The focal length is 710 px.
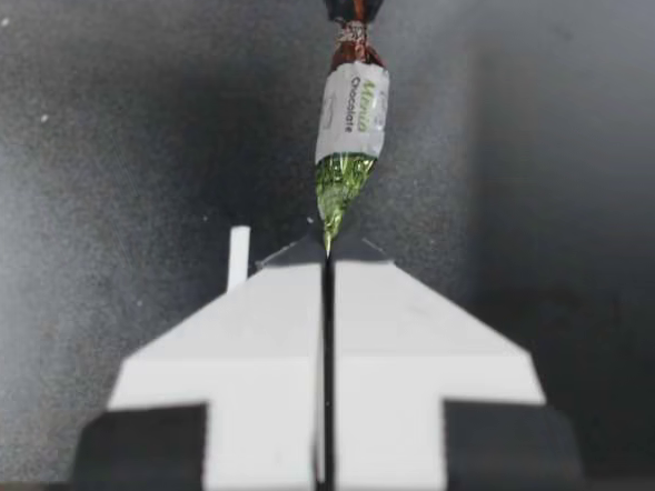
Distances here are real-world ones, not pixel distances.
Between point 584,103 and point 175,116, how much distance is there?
0.757 ft

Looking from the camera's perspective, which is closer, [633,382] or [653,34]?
[633,382]

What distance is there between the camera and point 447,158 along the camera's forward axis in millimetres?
387

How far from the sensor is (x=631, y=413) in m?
0.365

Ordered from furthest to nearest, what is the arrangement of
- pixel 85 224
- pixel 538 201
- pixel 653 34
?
pixel 653 34
pixel 538 201
pixel 85 224

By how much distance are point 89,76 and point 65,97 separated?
1.7 cm

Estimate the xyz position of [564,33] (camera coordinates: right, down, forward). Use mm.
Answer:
(140, -125, 421)

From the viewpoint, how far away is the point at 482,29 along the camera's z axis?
1.354 ft

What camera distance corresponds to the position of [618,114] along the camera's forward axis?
0.411 meters

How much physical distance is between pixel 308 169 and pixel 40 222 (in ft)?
0.448

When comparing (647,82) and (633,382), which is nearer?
(633,382)

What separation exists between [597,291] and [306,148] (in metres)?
0.174

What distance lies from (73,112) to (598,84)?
0.962 feet

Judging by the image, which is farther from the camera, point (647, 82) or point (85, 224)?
point (647, 82)

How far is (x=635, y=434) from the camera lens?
363 millimetres

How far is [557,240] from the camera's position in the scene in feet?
1.261

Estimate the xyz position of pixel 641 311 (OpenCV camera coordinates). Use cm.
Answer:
(16.8, 3.6, 38.1)

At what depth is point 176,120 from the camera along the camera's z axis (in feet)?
1.214

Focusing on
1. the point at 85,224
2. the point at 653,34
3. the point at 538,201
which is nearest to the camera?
the point at 85,224

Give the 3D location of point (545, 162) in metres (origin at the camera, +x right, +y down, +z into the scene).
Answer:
(0.121, -0.046, 0.396)

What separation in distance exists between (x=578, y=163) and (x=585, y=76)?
56 millimetres

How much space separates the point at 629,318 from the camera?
379 mm

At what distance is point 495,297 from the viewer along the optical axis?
0.371 m
